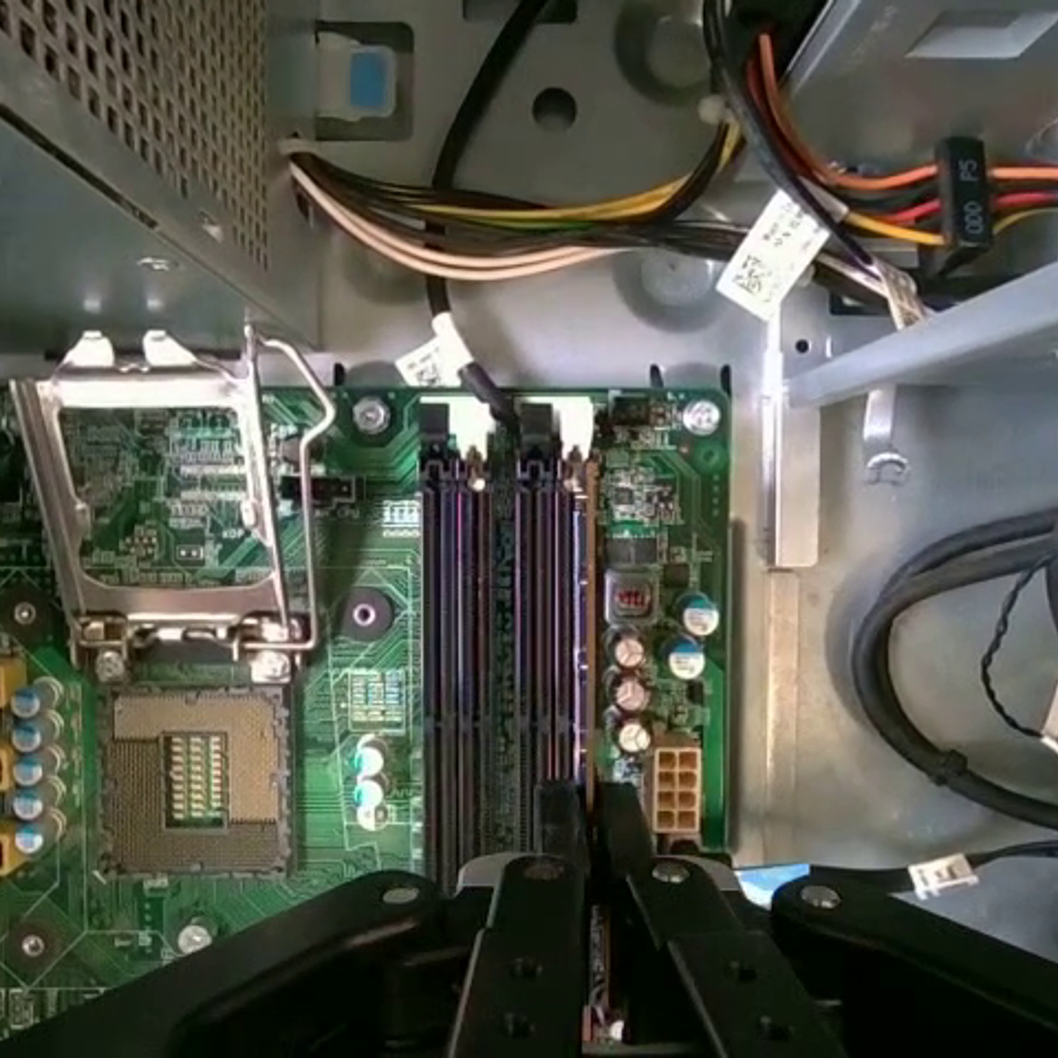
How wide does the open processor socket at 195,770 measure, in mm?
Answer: 39 mm
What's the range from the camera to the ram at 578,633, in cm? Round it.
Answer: About 18 cm.
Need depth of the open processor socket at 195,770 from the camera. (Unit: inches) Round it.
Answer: I'd estimate 8 in.
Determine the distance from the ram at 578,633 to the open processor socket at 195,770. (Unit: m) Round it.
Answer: Approximately 0.09 m.
